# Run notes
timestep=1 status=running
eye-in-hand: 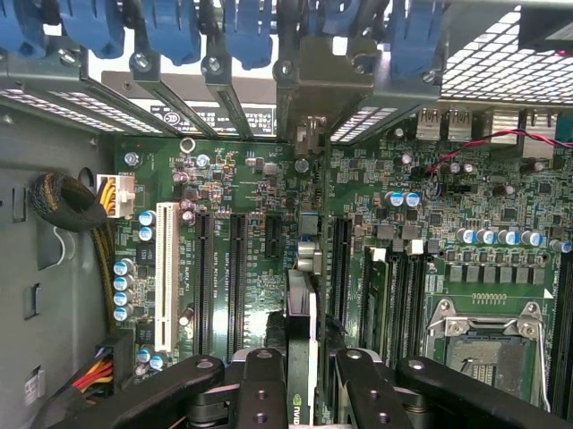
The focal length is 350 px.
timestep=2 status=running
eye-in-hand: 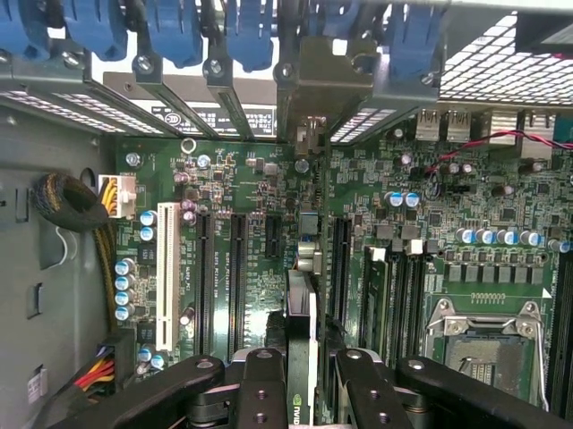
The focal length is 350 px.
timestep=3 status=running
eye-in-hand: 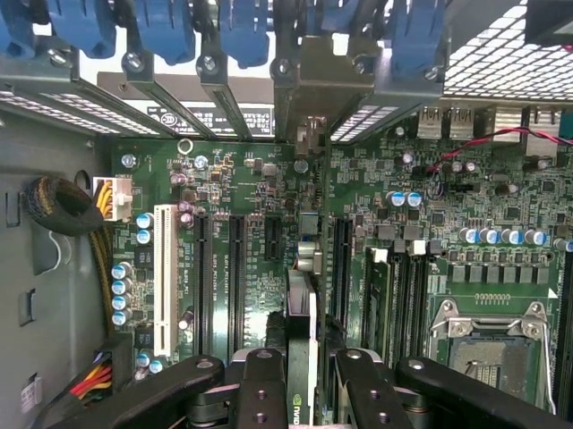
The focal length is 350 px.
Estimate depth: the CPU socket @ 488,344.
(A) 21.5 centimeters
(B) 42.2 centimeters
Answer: A
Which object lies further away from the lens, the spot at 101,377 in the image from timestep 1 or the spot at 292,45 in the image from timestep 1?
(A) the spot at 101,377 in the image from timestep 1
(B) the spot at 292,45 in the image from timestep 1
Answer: A
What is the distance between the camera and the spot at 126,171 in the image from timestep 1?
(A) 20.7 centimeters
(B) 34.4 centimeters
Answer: A
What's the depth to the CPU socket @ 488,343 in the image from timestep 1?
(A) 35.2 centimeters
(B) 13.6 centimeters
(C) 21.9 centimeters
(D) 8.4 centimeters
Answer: C
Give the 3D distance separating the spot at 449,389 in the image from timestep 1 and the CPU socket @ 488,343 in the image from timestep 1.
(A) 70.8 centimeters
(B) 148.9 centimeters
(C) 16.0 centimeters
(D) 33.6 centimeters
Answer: C
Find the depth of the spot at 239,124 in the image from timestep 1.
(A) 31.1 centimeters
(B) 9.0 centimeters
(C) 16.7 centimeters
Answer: C
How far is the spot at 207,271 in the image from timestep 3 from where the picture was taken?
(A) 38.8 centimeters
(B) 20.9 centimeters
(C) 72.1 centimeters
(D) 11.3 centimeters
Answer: B
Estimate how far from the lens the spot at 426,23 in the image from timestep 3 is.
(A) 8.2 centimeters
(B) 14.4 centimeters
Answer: A
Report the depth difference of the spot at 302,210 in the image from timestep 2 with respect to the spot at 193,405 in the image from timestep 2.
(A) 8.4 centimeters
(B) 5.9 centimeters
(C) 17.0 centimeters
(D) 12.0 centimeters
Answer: D
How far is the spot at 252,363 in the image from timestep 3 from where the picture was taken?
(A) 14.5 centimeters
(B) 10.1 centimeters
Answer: B
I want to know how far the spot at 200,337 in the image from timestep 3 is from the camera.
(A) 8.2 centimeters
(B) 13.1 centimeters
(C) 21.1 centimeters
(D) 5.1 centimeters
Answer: C
